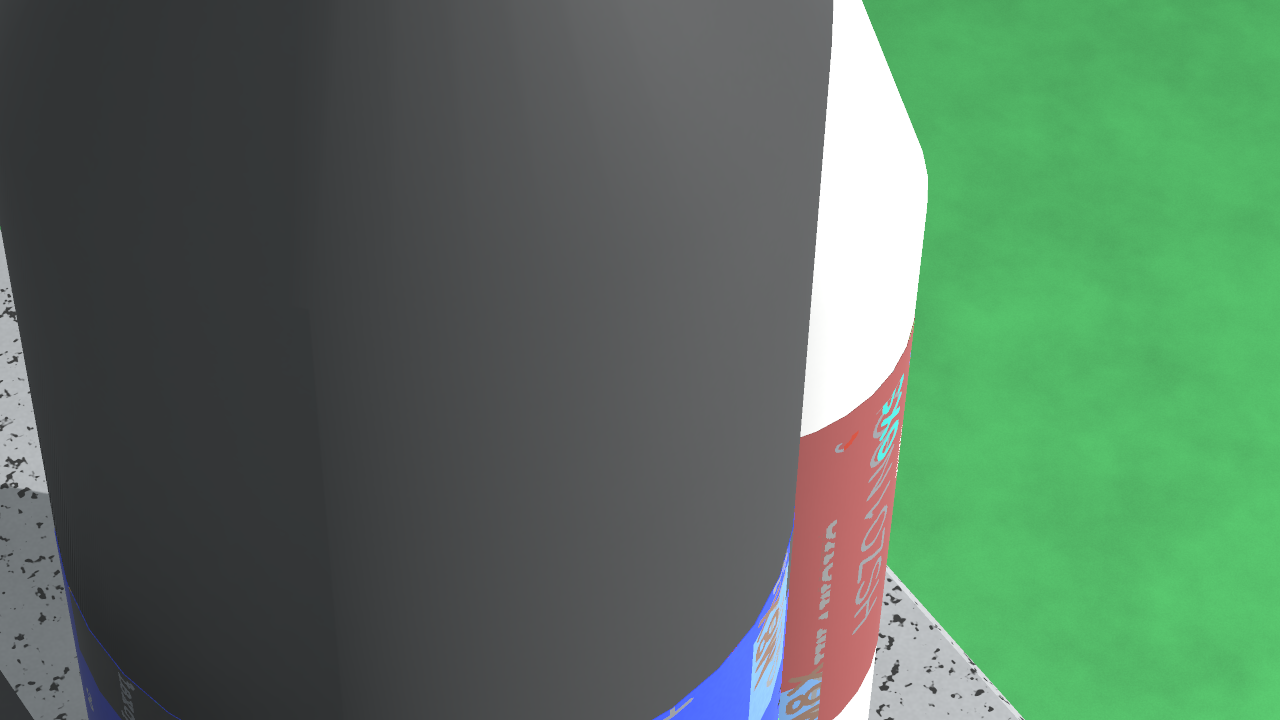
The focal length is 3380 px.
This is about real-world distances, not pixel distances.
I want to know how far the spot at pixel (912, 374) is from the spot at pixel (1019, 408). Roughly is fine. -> About 56 mm.
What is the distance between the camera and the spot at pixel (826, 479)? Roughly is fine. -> About 471 mm.
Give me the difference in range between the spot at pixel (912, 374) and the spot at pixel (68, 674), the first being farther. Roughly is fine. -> About 1108 mm.
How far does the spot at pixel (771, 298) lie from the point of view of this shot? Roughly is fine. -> About 346 mm.
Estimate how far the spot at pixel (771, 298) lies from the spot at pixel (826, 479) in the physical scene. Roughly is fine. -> About 127 mm.
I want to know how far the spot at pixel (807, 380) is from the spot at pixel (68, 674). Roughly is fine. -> About 178 mm.
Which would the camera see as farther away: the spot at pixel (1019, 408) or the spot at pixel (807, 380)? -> The spot at pixel (1019, 408).
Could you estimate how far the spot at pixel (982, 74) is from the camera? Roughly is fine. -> About 1826 mm.
